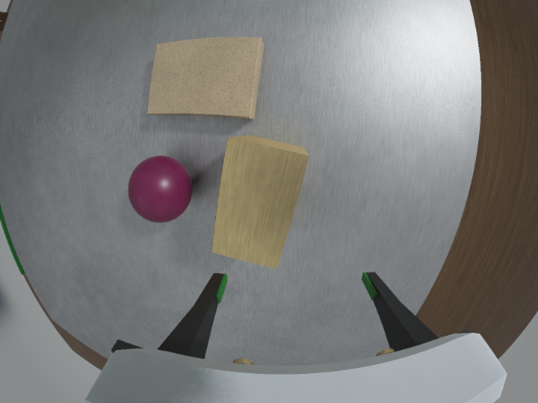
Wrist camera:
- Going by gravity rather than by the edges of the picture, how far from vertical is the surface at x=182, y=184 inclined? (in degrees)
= 13
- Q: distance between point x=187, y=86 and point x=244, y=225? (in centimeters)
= 11.2
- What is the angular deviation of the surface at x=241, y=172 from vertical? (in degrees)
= 90
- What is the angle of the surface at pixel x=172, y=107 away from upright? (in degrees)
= 90
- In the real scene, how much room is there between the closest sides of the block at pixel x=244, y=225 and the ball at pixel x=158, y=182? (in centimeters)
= 3.2
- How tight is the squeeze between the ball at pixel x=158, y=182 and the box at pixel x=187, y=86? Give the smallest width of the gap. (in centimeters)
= 3.3
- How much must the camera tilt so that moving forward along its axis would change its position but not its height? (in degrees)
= 70
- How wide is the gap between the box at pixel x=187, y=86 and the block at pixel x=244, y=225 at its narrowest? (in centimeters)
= 1.3
